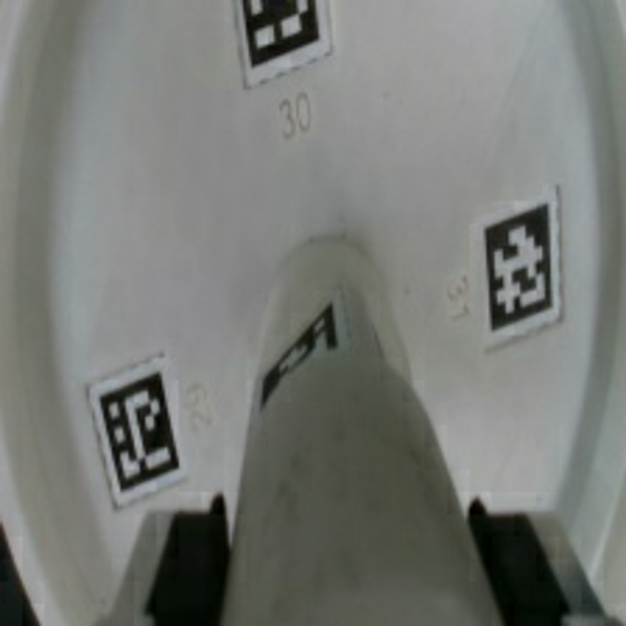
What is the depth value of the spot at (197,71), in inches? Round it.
It's 5 in away.

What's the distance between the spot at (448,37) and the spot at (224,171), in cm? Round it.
Somewhere around 7 cm.

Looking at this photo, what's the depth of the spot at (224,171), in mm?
131 mm.

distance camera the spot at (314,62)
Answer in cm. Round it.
It's 13 cm away.

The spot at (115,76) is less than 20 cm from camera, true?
Yes

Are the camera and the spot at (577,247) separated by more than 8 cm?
Yes

